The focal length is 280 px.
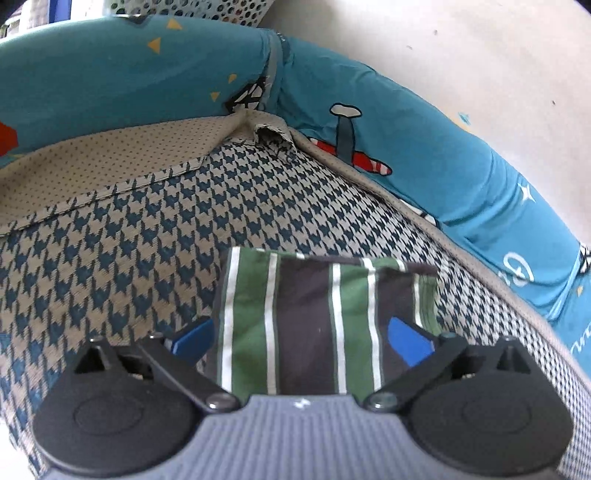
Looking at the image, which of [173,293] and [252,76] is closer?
[173,293]

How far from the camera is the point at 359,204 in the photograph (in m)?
0.376

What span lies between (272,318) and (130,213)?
15.8 centimetres

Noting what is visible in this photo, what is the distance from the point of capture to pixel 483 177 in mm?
366

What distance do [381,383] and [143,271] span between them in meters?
0.205

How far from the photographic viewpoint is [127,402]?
0.171 feet

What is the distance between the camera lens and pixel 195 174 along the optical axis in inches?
11.19

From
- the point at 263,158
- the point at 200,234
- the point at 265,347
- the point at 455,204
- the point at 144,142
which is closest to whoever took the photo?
the point at 265,347

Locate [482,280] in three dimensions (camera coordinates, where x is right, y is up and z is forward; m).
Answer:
(0.295, -0.040, 0.381)

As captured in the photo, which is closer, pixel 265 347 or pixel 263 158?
pixel 265 347

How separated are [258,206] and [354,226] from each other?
121mm

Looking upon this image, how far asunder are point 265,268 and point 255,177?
15.2 centimetres

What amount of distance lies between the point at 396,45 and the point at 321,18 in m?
0.160

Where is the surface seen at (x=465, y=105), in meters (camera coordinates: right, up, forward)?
(0.301, 0.278, 0.389)

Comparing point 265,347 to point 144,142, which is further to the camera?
point 144,142

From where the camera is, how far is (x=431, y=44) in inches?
13.87

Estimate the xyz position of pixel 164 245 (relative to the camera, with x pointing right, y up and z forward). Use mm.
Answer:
(-115, 9, 212)

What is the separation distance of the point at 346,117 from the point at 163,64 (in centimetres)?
29.1

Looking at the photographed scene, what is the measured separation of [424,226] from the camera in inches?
15.32

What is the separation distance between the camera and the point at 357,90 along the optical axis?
386 mm

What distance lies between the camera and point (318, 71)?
38.8cm

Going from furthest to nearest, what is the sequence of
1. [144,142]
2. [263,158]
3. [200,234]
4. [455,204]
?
[455,204], [263,158], [144,142], [200,234]

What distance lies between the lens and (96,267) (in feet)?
0.554
